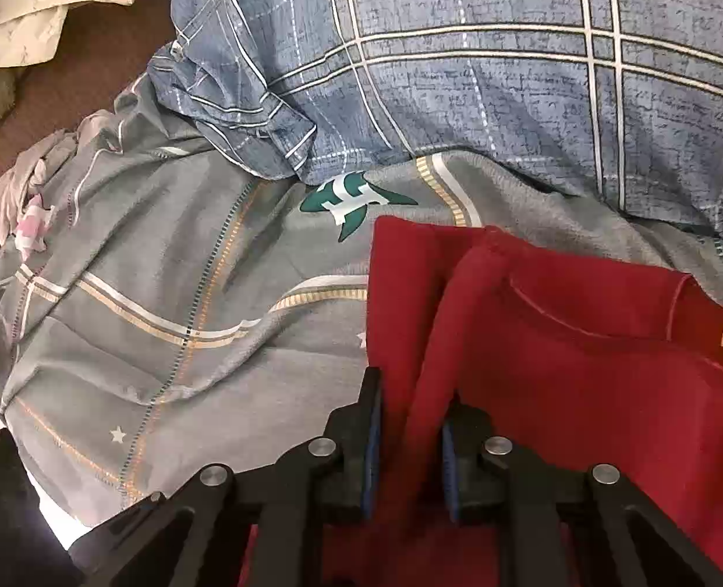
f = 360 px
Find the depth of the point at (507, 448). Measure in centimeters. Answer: 7.0
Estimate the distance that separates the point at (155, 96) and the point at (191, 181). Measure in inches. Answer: 4.8
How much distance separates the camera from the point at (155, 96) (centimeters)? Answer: 28.9
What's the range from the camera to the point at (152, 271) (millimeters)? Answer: 277
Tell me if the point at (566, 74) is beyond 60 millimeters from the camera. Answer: yes
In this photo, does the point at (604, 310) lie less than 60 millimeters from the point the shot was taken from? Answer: no
